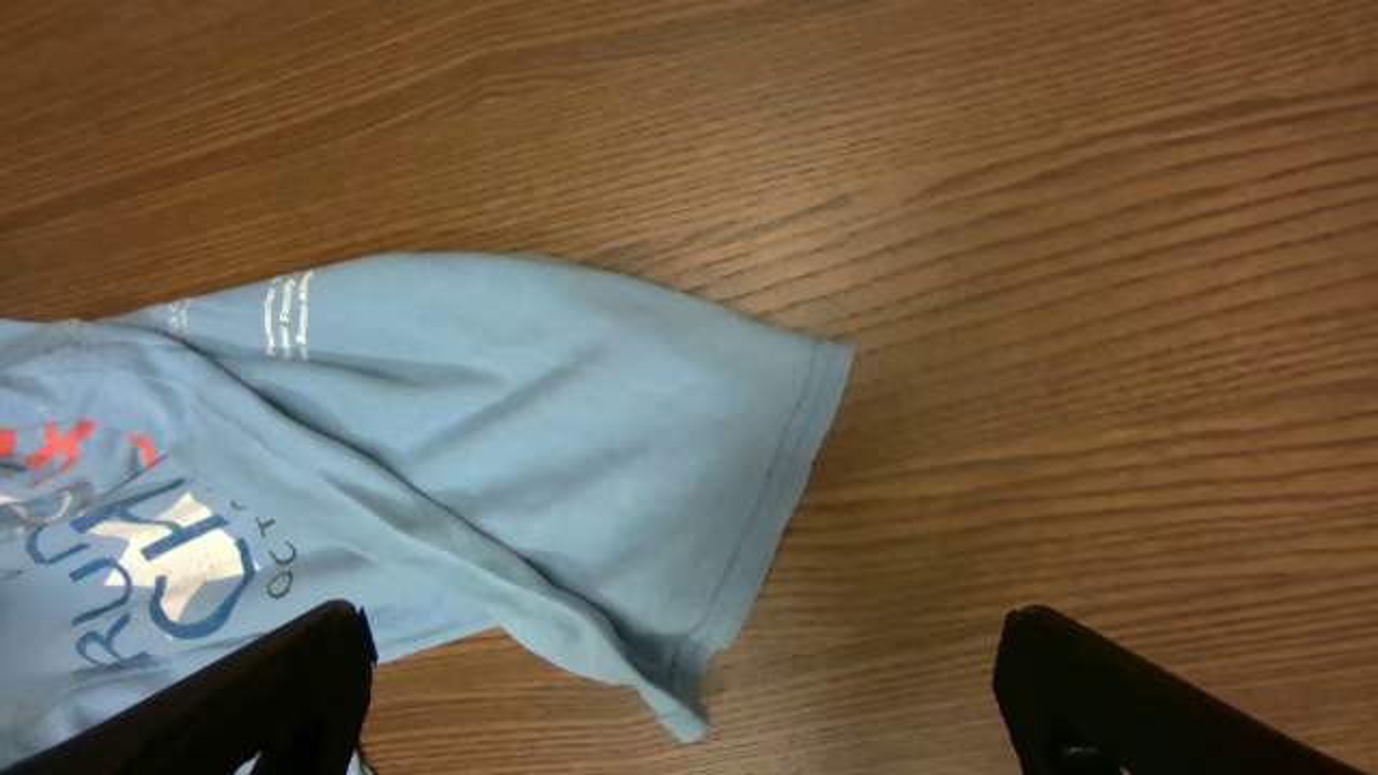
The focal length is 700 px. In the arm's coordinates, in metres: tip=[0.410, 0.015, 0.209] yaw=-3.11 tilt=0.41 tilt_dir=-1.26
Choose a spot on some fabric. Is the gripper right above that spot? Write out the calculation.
Fabric: pixel (476, 442)
Going straight down, the gripper lands at: (742, 447)
Error right in the image ≈ -0.124 m
Error up in the image ≈ -0.001 m
Image right, in the arm's axes = (cos(yaw), sin(yaw)) = (cos(-3.11), sin(-3.11)) = (-1.000, -0.032)
Image up, in the arm's axes = (-sin(yaw), cos(yaw)) = (0.032, -1.000)
Move = error right × image right + error up × image up = -0.124 × (-1.000, -0.032) + (-0.001) × (0.032, -1.000) = (0.124, 0.005) m
New position = tip + move = (0.410, 0.015) + (0.124, 0.005) = (0.534, 0.020) m
Distance to move = √(0.124² + 0.005²) = 0.124 m
Lined up (within 0.02 m)? 0.124 ≥ 0.02, so no
